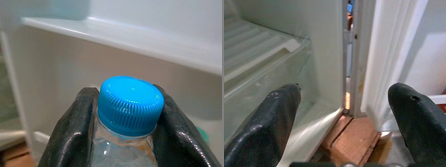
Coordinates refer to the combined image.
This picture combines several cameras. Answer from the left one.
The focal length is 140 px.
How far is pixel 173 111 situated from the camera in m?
0.07

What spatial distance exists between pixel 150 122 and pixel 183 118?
16 mm

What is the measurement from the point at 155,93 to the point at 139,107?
0.01m

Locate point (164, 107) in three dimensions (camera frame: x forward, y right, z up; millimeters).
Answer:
(69, 26, -13)

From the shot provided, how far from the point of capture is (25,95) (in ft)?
0.75

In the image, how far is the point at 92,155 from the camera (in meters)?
0.07

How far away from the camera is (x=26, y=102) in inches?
9.23

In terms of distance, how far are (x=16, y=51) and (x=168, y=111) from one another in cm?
20.0

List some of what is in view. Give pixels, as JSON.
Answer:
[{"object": "white door shelf", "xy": [138, 41]}]

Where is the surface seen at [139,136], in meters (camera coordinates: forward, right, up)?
(0.064, 0.013, -0.025)

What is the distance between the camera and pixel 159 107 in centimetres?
6.4

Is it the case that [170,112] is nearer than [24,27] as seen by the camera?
Yes

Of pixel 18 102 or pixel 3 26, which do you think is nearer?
pixel 3 26

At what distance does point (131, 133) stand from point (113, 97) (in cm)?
1.8

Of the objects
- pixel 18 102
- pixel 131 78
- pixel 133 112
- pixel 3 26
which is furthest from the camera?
pixel 18 102

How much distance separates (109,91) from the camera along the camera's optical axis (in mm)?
65

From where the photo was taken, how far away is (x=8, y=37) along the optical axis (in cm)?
17.0

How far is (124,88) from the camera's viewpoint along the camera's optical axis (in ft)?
0.23
